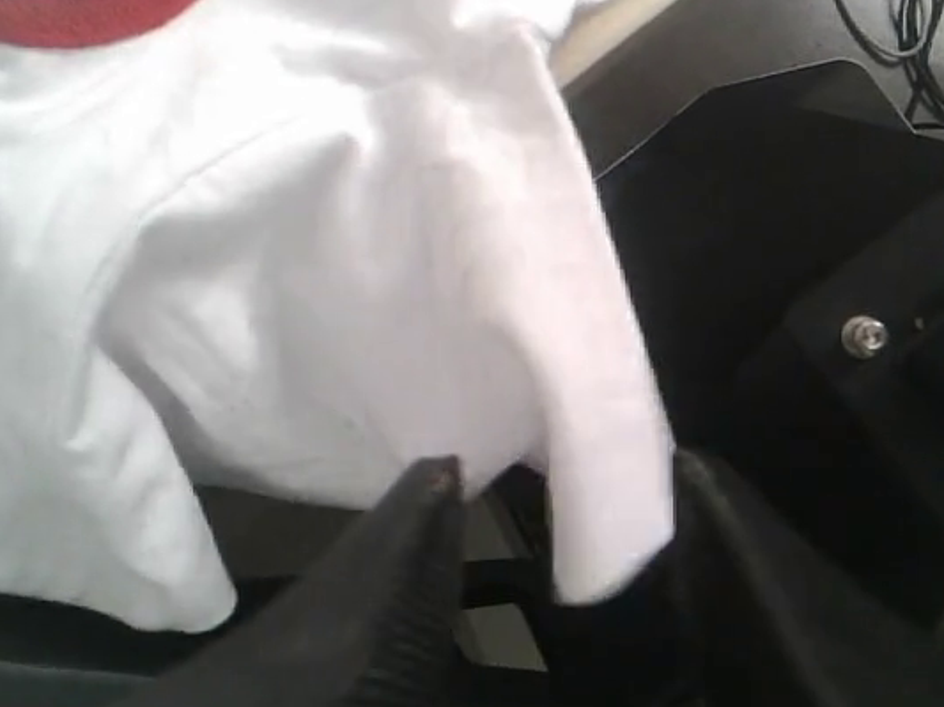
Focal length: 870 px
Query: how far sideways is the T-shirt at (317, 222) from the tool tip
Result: About 5.7 cm left, I think.
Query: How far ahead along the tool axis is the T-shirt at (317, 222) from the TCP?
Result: Approx. 9.2 cm.
